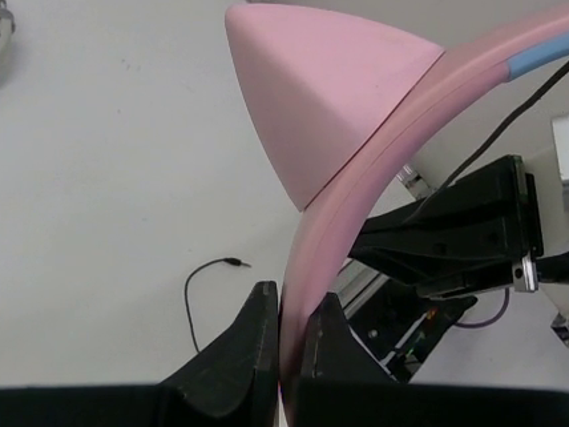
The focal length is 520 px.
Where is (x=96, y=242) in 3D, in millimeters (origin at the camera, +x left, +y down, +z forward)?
(206, 33, 589)

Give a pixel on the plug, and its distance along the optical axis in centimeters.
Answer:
(233,262), 65.5 centimeters

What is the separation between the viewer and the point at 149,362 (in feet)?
1.798

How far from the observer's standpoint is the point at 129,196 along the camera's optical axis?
63.6cm

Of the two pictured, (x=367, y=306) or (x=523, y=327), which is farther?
(x=523, y=327)

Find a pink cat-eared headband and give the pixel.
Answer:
[427, 89]

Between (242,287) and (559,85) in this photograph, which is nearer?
(242,287)

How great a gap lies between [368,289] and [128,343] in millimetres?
337

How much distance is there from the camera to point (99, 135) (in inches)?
26.01

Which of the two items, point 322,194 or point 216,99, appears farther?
point 216,99

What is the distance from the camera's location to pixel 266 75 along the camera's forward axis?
0.392ft

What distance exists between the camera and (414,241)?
313mm

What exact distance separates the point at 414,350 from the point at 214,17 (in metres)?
0.608

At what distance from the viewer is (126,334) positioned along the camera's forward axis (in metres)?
0.552

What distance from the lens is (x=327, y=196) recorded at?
114 mm

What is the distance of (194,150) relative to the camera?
2.351ft

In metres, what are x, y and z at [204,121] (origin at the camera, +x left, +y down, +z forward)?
(0.112, -0.128, 0.750)

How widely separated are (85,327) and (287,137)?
1.583 feet

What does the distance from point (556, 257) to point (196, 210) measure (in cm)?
45.0
